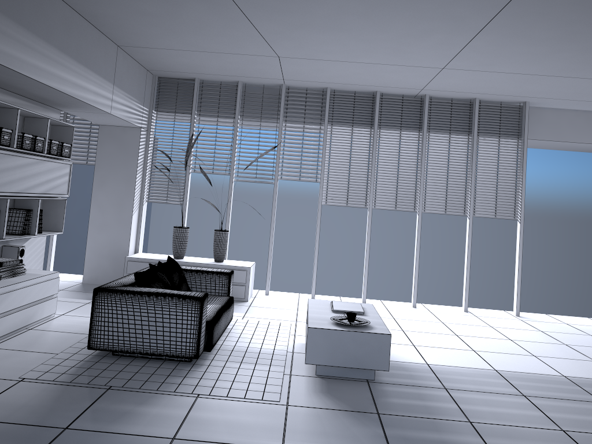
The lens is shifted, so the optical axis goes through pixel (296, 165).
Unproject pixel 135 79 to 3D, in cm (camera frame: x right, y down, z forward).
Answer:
(-215, -115, 682)

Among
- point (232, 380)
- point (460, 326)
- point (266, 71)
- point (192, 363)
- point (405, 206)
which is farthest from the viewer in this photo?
point (405, 206)

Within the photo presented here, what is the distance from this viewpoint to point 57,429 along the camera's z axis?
280cm

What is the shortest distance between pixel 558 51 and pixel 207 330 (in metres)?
4.29

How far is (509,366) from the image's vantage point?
4689mm

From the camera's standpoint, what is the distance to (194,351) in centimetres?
397

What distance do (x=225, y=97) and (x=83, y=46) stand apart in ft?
8.53

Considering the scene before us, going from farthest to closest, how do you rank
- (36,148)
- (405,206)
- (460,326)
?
(405,206), (460,326), (36,148)

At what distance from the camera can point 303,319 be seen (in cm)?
592

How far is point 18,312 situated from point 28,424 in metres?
1.89

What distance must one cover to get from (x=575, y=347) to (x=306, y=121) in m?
4.40

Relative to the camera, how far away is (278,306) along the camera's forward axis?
6523 mm

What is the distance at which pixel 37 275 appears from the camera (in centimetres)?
491

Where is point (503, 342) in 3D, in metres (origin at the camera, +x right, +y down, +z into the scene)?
(2.27, 1.94, 5.57)

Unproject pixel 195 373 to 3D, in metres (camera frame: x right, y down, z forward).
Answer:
(-0.76, 1.57, 3.84)

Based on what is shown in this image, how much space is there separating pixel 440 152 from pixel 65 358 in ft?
18.1

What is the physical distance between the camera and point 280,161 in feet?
24.6

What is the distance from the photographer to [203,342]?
4.09 metres

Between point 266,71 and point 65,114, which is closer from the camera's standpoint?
point 266,71

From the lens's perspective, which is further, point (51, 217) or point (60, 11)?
point (51, 217)

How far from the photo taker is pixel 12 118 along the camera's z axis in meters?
4.75

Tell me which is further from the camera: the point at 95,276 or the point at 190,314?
the point at 95,276

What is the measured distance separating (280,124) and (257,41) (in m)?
2.03
